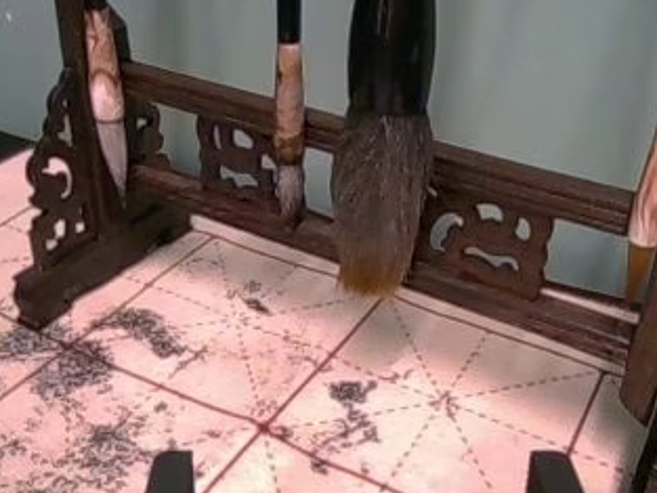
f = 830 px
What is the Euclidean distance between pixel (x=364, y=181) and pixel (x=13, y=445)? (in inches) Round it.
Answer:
7 inches
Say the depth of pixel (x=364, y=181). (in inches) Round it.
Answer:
10 inches
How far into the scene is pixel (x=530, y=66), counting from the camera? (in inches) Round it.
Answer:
14 inches
